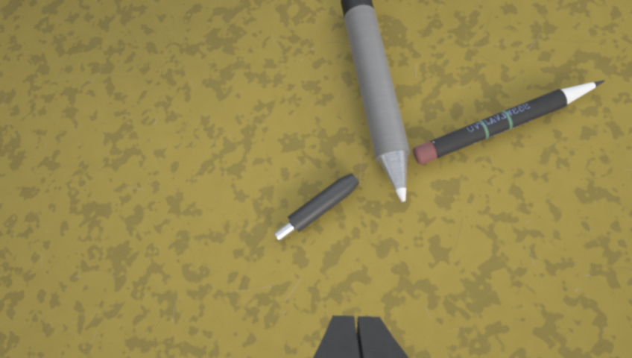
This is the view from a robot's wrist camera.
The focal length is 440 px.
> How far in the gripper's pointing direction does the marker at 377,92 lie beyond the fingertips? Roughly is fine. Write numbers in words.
One hundred thirty-five millimetres.
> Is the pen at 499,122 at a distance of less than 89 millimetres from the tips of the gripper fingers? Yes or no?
No.
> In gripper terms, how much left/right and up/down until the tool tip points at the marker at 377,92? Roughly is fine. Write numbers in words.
Nineteen millimetres to the right, thirty-nine millimetres up.
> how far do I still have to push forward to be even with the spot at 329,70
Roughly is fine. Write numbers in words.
One hundred sixty-seven millimetres.
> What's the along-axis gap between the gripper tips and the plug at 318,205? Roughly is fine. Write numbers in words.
One hundred ten millimetres.
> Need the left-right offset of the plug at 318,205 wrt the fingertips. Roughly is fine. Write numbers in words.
Eleven millimetres to the left.
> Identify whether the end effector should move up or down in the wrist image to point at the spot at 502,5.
Up.
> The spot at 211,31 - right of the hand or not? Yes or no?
No.
